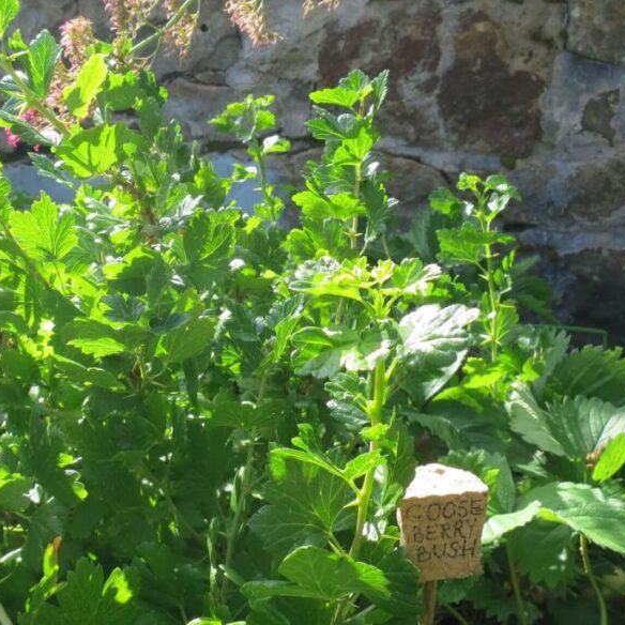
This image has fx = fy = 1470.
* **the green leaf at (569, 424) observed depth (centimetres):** 86.8
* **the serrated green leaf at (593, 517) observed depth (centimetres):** 78.4
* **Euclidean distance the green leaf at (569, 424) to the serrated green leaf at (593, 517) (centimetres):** 9.2
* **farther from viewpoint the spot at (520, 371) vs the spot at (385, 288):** spot at (520, 371)
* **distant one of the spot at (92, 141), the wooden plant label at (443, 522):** spot at (92, 141)
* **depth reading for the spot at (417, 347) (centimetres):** 71.1
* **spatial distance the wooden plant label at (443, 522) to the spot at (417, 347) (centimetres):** 8.4
